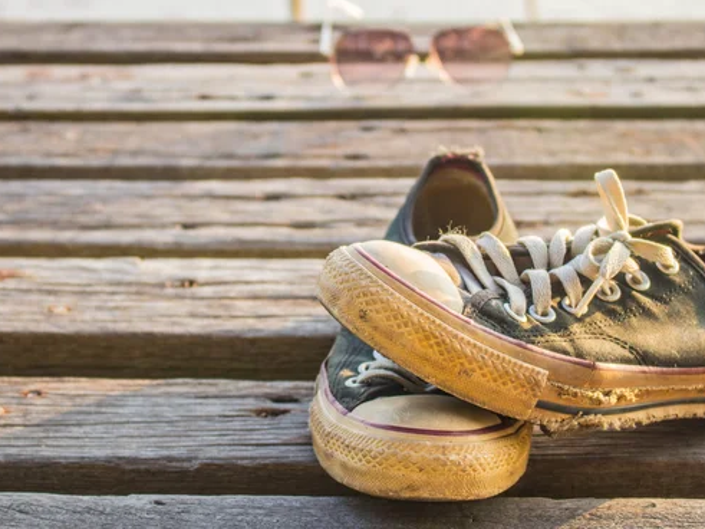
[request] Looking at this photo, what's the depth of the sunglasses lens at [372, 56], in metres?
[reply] 0.964 m.
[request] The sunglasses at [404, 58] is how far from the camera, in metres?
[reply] 0.985 m.
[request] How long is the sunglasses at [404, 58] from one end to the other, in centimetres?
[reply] 15.4 cm.
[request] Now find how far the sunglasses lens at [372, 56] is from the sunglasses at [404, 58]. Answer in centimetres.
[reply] 3.3 cm.
